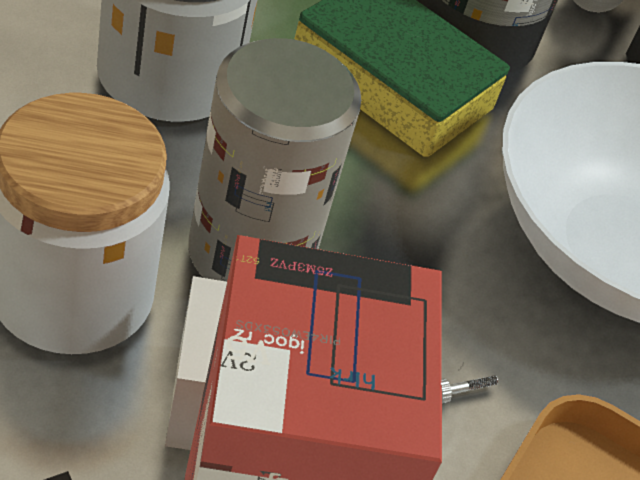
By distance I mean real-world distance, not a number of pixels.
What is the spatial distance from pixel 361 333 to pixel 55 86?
36.5 centimetres

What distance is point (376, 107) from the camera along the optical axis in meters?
0.71

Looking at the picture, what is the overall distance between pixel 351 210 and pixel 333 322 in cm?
29.0

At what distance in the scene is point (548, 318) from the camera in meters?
0.64

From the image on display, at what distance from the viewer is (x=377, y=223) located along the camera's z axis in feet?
2.18

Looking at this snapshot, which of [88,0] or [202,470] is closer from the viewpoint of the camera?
[202,470]

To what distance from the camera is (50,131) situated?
52.0cm

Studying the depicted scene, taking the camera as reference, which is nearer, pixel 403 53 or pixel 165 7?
pixel 165 7

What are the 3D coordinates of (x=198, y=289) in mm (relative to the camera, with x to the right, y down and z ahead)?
(-54, 22, 541)

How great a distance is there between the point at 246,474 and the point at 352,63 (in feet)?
1.25

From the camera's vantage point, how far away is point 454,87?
697 mm

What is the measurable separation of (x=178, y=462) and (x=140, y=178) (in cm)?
13.1

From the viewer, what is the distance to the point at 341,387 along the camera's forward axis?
36.5cm

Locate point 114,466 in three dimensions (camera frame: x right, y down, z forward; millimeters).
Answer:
(-91, 100, 538)

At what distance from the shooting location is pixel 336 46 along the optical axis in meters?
0.71

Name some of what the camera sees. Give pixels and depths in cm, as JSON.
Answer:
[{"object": "can", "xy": [271, 149], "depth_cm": 52.9}, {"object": "bolt", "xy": [465, 386], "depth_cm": 59.4}]

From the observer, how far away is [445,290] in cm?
64.3
